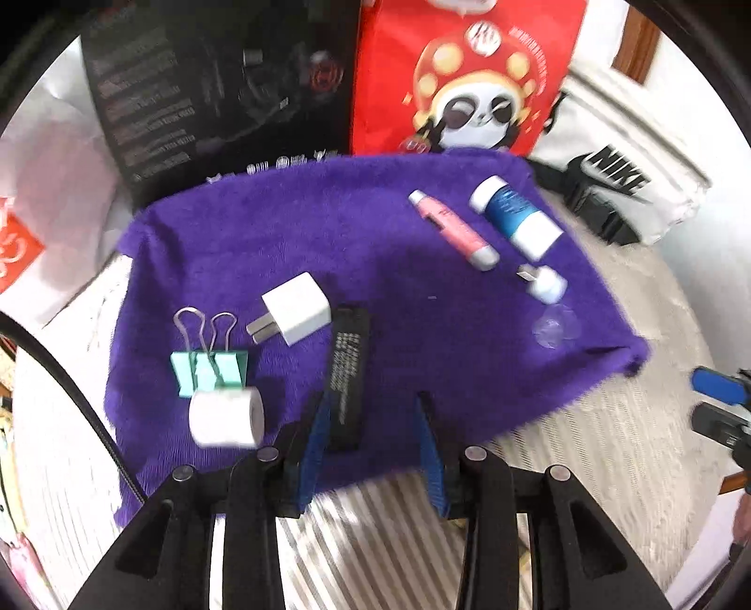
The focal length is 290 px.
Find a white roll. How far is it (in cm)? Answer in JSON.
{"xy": [226, 417], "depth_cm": 11.3}
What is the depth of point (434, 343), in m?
0.170
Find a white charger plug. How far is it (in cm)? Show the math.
Pixel: (297, 315)
Opposite edges: (272, 289), (300, 338)
Apparent size = sqrt((300 - 272)^2 + (338 - 289)^2) = 56 px
Actual size ≈ 3.0 cm
Depth = focal length * actual size / apparent size = 290 * 3.0 / 56 = 15.5 cm
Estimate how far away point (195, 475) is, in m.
0.064
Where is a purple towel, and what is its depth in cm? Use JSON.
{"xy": [328, 220], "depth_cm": 20.6}
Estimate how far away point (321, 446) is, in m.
0.096
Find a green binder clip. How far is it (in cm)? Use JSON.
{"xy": [210, 371], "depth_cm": 13.1}
